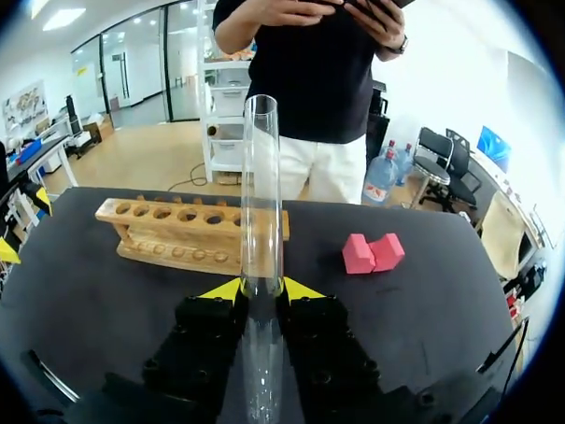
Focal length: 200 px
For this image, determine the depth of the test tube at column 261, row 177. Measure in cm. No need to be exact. about 10 cm
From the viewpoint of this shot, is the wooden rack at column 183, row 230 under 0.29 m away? yes
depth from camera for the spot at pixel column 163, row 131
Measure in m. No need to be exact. about 2.48 m
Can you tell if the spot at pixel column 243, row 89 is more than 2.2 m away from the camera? no
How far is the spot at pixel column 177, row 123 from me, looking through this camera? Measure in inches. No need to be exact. about 108 in
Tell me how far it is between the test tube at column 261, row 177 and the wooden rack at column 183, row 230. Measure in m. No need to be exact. about 0.12 m
